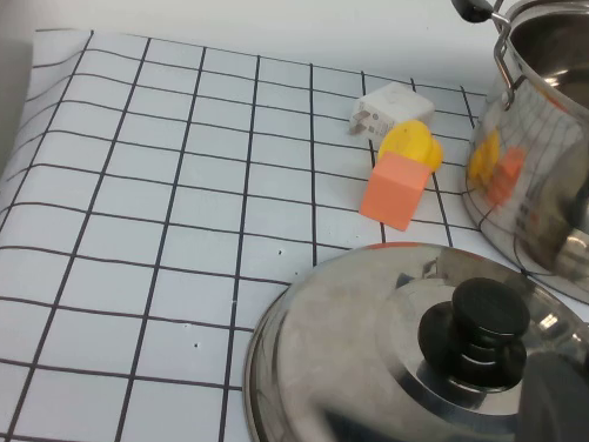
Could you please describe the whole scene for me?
A shiny metal lid with a black knob lies in the foreground on a white surface with a grid of dark lines, and part of a metal pot stands at the right. Between and behind them are a small orange block, a yellow rounded object and a white block-like object. Blurry shapes intrude at the left and lower right edges of the view.
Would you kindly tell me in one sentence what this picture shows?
The picture shows a metal lid, part of a metal pot and a few small colourful objects on a white surface with a dark grid pattern.
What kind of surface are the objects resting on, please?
A white surface with dark grid lines
Given the surface at x=34, y=234 and the lid at x=352, y=390, return the one farther from the camera.
I'd go with the surface at x=34, y=234.
